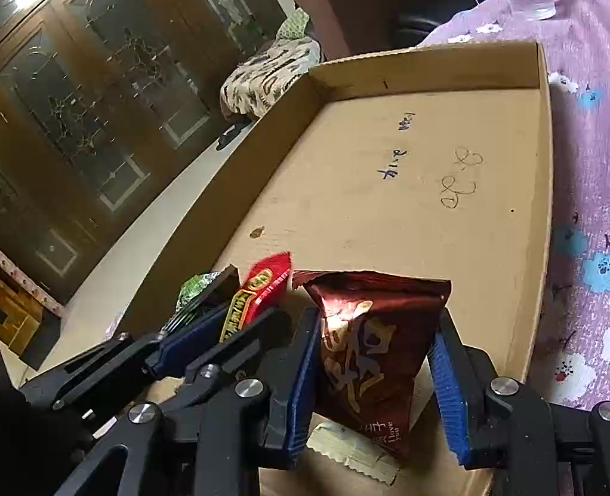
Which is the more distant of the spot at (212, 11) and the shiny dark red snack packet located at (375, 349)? spot at (212, 11)
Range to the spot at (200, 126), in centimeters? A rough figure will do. 293
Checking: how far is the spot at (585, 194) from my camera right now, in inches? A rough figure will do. 5
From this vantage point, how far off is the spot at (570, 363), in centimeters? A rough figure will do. 10
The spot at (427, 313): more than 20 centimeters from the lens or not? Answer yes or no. No.
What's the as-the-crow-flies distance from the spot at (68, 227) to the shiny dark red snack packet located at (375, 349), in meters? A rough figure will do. 3.17
